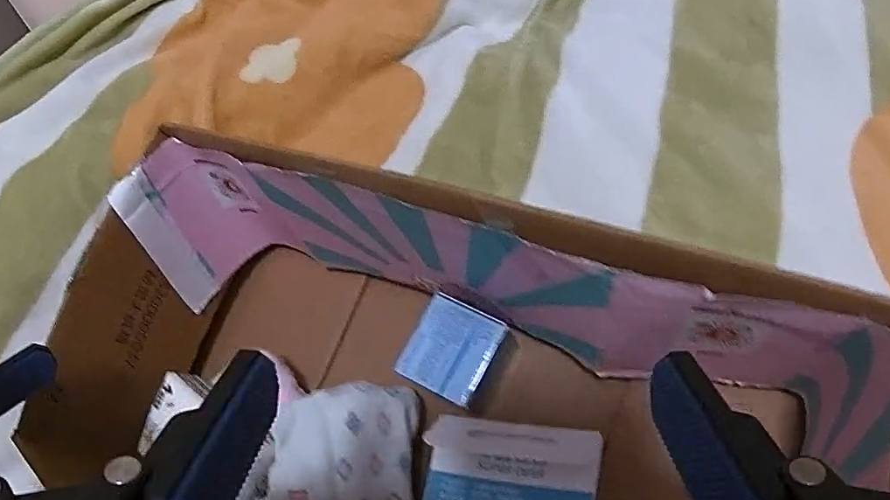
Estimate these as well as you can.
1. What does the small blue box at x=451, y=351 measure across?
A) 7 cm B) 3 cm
B) 3 cm
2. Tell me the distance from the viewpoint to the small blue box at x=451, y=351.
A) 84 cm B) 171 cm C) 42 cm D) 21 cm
D) 21 cm
